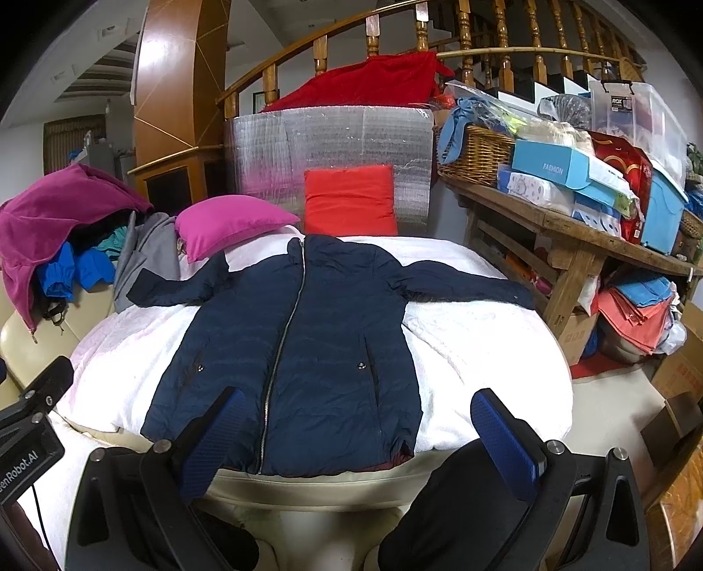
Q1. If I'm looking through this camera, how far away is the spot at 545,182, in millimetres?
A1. 525 mm

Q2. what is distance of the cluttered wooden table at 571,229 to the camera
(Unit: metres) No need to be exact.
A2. 0.50 m

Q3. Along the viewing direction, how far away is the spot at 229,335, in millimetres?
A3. 502 mm

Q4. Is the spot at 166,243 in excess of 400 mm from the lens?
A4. Yes

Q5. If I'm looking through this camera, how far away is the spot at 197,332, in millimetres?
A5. 506 mm

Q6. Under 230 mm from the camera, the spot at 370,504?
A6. No

